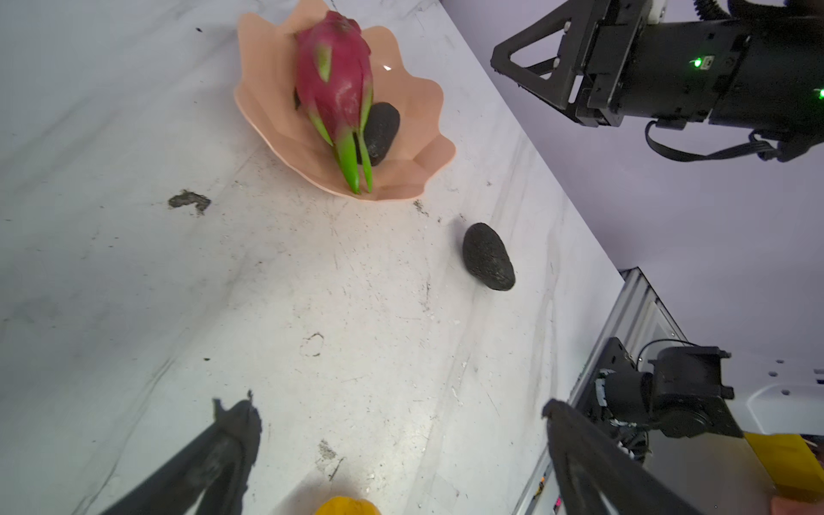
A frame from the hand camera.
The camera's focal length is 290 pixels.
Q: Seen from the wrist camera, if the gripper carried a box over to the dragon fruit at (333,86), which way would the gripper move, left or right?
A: left
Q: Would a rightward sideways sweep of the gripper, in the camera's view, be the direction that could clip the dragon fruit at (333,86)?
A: no
